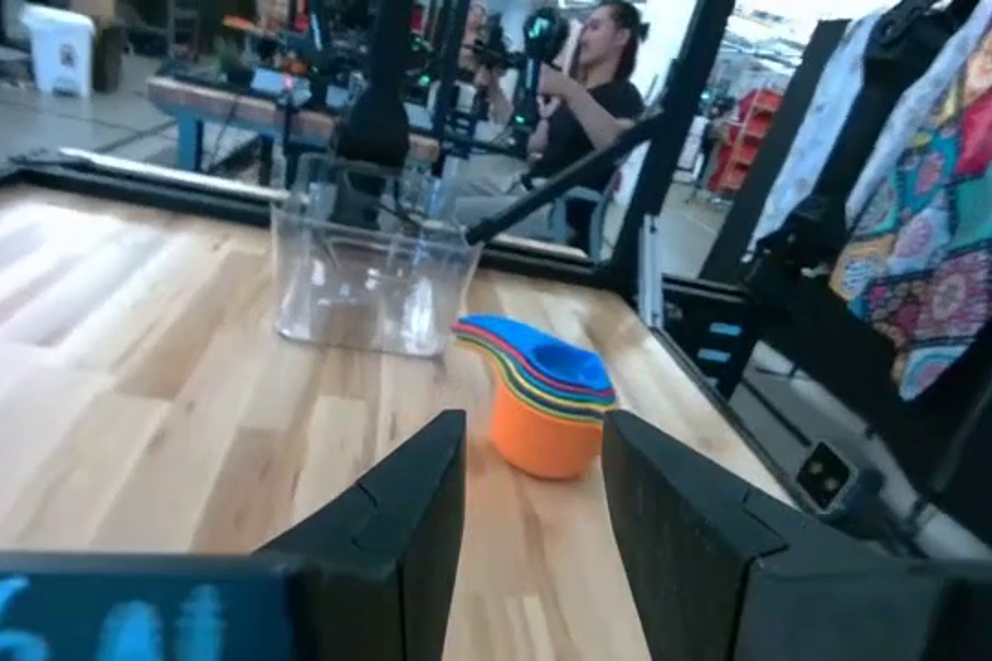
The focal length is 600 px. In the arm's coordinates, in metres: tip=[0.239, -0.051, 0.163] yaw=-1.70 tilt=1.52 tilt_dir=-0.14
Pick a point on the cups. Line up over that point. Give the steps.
Cups: pixel (544, 408)
Going straight down, the gripper lands: below the image
Offset right in the image: about 0.054 m
Offset up in the image: about 0.239 m
Image right, in the arm's axes = (cos(yaw), sin(yaw)) = (cos(-1.70), sin(-1.70)) = (-0.129, -0.992)
Image up, in the arm's axes = (-sin(yaw), cos(yaw)) = (0.992, -0.129)
Move = offset right * image right + offset up * image up = 0.054 * (-0.129, -0.992) + 0.239 * (0.992, -0.129) = (0.230, -0.084) m
New position = tip + move = (0.239, -0.051) + (0.230, -0.084) = (0.469, -0.135) m
Distance to move = sqrt(0.230^2 + (-0.084)^2) = 0.245 m
Lined up already (within 0.02 m)? 0.245 >= 0.02, so no
